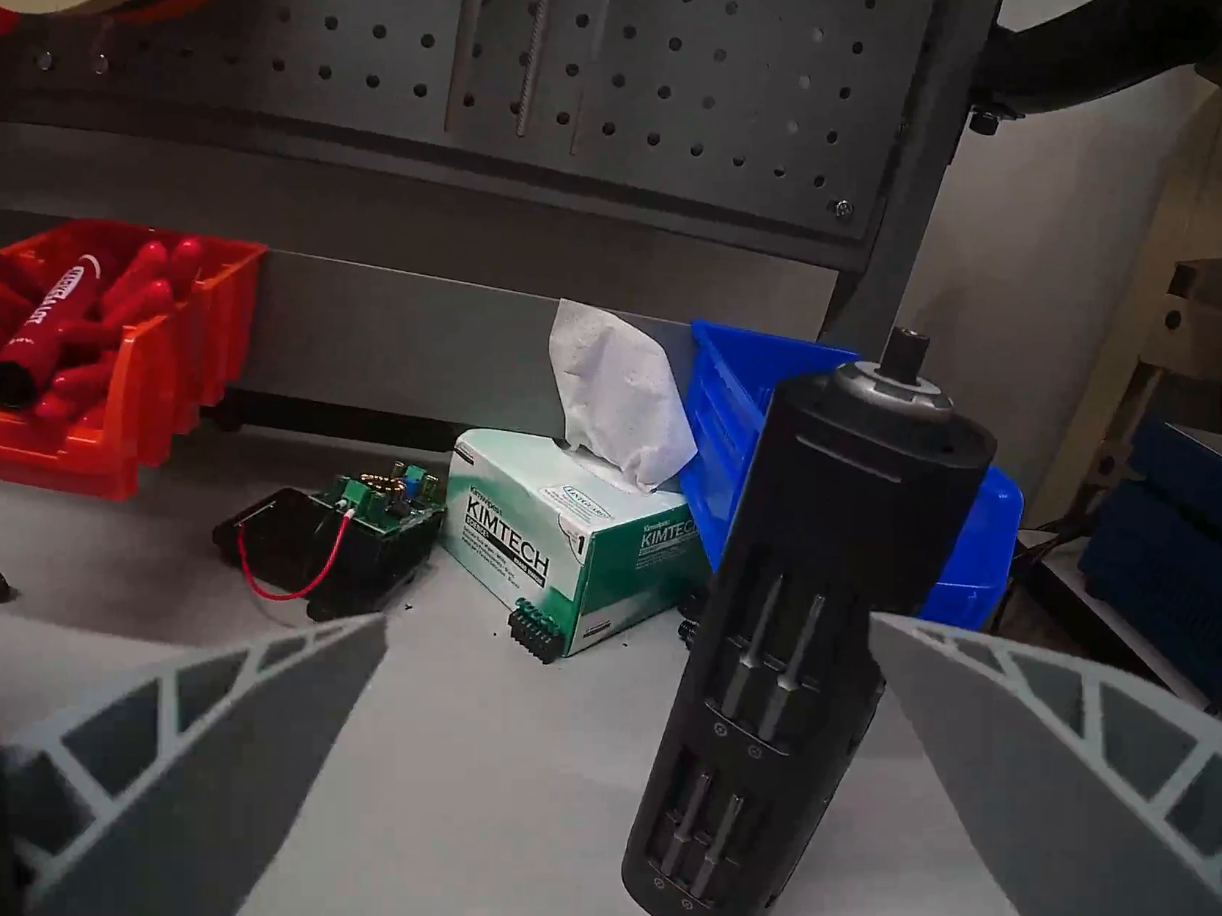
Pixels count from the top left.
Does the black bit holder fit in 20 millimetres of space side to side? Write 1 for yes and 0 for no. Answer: 0
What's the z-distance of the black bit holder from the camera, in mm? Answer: 191 millimetres.
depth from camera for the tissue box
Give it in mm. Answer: 340 millimetres.
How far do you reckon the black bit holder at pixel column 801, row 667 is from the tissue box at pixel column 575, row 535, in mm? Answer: 166 millimetres.
